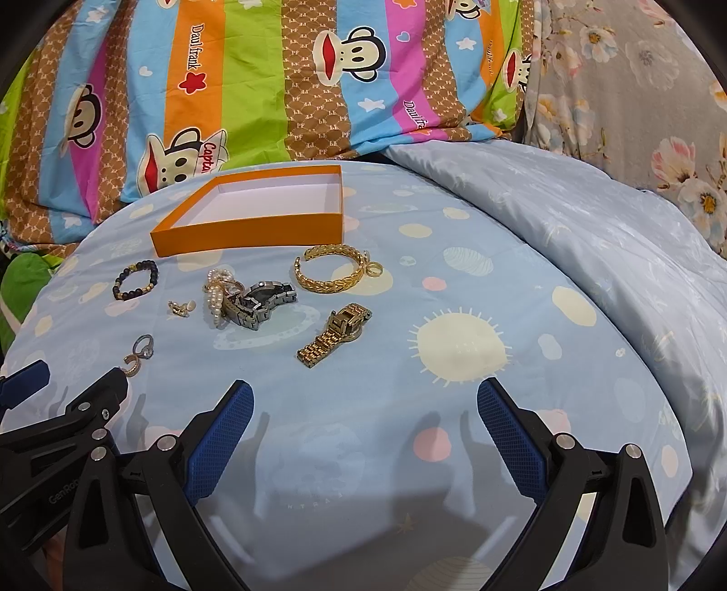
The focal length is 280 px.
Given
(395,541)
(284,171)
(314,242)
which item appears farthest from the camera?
(284,171)

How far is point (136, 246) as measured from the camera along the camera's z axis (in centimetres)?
27.1

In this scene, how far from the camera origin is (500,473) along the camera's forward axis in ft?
0.372

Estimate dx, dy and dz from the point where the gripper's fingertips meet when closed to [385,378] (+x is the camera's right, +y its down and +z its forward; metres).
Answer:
(0.010, 0.005, 0.029)

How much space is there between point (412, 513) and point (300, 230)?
238mm

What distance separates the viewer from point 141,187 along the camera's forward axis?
42.2 centimetres

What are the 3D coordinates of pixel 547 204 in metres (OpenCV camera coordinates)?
(0.268, -0.149, 0.333)

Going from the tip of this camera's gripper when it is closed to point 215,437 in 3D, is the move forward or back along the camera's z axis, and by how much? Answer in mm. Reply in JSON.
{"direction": "back", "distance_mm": 55}

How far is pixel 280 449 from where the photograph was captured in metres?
0.122

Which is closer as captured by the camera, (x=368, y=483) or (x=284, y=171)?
(x=368, y=483)

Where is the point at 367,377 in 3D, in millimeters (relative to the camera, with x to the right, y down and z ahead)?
(1, 41, 158)

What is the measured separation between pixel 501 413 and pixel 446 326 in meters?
0.103

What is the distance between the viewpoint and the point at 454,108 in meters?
0.625

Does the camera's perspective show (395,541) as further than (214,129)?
No

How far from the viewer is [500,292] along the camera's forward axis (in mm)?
221

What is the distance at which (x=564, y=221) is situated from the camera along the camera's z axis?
0.925 feet

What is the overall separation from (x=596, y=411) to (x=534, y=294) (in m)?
0.121

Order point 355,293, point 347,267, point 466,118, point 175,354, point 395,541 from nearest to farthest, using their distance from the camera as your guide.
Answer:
point 395,541 < point 175,354 < point 355,293 < point 347,267 < point 466,118

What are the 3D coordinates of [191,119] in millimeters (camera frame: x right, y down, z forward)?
(-376, -402, 419)

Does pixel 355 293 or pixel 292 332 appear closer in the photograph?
pixel 292 332

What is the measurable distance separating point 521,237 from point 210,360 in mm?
348

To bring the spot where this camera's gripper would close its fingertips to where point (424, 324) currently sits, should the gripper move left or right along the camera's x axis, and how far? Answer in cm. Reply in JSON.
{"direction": "right", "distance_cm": 3.9}

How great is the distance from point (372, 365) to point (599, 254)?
0.271 m

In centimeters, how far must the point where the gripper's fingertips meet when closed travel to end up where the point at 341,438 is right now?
3.2

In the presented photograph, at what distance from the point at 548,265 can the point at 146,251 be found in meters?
0.466

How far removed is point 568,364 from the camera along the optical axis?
0.164m

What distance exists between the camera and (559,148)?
829mm
